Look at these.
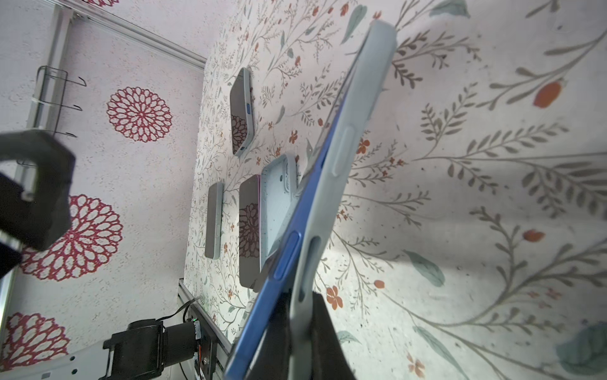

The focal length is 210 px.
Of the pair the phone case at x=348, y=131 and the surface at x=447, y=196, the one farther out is the surface at x=447, y=196.
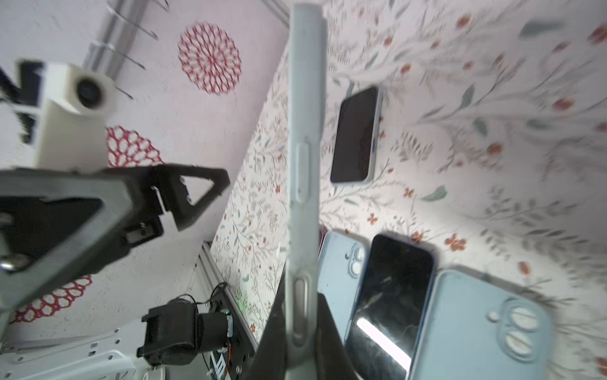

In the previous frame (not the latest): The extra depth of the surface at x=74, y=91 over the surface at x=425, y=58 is 0.456m.
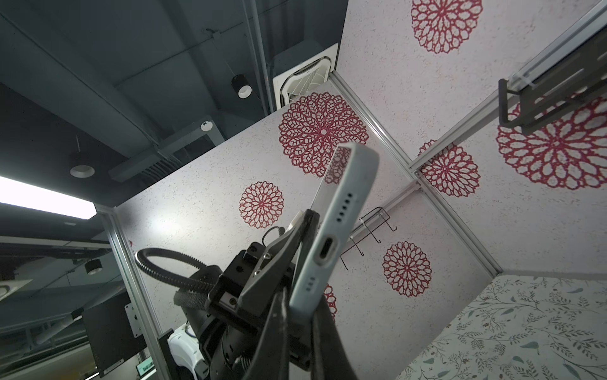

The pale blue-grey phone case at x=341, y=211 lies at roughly 0.079m from the camera.
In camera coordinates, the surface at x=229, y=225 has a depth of 0.775m.
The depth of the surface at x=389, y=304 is 0.710m.
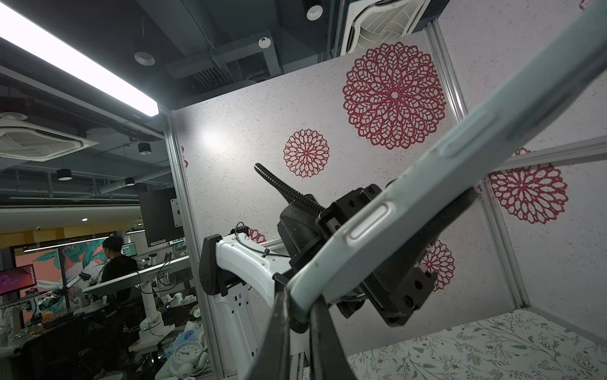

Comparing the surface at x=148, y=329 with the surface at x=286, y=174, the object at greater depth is the surface at x=148, y=329.
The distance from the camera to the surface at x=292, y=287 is 0.091m.
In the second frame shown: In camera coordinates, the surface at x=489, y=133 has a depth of 0.213m.
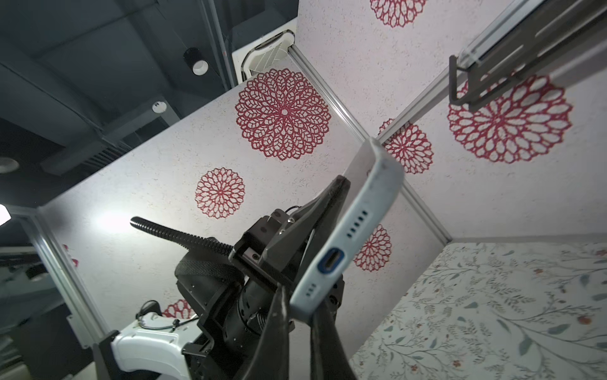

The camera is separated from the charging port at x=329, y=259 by 0.076m.
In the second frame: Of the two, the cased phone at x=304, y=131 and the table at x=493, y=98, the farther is the table.
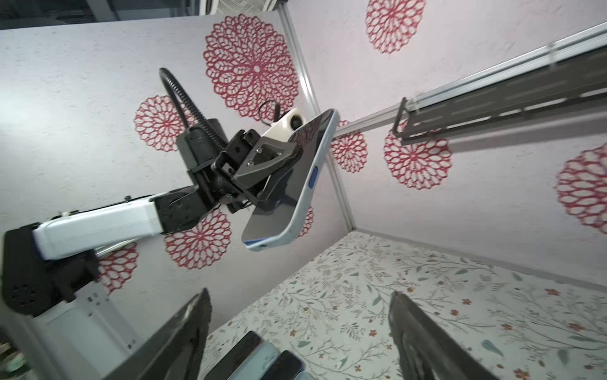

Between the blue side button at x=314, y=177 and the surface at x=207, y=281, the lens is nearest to the blue side button at x=314, y=177.
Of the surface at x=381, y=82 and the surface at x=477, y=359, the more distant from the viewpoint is the surface at x=381, y=82.
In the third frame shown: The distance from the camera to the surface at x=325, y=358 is 0.060m.
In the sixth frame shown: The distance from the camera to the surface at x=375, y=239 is 0.815m.
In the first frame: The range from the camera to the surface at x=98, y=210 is 0.604m.
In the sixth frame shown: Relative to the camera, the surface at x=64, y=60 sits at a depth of 0.578m.
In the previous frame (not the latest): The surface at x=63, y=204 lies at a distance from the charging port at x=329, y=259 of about 0.986m.
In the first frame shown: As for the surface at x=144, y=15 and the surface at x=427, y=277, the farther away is the surface at x=144, y=15.
